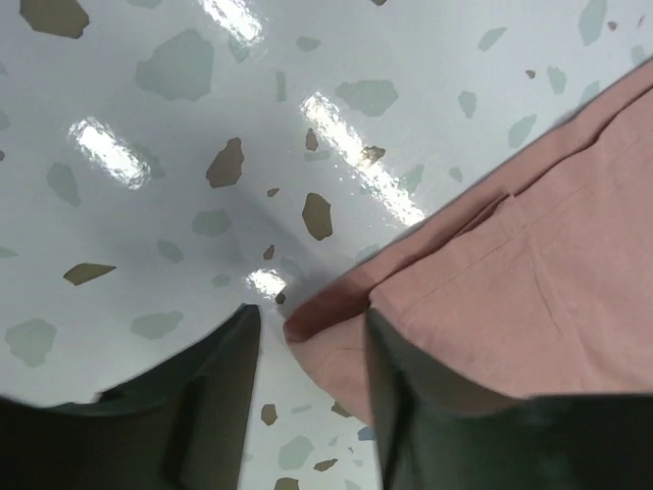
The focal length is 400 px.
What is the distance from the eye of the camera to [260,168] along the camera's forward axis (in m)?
0.157

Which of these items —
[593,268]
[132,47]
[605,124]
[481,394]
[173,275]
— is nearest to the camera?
[481,394]

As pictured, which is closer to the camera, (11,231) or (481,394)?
(481,394)

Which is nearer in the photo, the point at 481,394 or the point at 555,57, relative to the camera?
the point at 481,394

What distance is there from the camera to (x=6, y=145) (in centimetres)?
13.4

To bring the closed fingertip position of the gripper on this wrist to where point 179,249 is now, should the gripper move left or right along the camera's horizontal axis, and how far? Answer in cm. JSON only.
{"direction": "left", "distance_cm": 5.4}

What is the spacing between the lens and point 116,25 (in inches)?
5.09

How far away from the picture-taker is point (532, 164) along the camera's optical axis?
18.5cm

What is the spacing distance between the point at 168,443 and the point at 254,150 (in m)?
0.114

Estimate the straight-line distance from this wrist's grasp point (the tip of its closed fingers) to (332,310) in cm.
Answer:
3.9

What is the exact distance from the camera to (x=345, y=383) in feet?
0.657

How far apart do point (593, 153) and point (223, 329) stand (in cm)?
18.6

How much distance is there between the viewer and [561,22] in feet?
0.541

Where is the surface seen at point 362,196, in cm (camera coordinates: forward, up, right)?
(17.1, 2.2, 1.3)

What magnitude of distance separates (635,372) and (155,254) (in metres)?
0.301

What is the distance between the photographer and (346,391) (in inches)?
7.99

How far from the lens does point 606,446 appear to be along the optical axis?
0.031 meters

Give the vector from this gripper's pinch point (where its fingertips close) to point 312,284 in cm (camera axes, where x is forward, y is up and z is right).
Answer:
(3.2, 0.8, -0.1)

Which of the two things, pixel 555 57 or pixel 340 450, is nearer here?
pixel 555 57

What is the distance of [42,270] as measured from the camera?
0.150 m

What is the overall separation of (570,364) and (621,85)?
160 millimetres

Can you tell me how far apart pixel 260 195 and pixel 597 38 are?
6.33 inches

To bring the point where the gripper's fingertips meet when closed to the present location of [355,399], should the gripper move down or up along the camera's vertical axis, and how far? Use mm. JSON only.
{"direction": "down", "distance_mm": 55}

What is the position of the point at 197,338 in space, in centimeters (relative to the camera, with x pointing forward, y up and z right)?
(17.6, -4.0, -6.0)

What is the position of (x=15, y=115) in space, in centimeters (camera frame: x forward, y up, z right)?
(13.1, 4.4, -10.6)

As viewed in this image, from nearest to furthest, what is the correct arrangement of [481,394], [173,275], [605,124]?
1. [481,394]
2. [173,275]
3. [605,124]

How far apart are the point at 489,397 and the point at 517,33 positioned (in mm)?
155
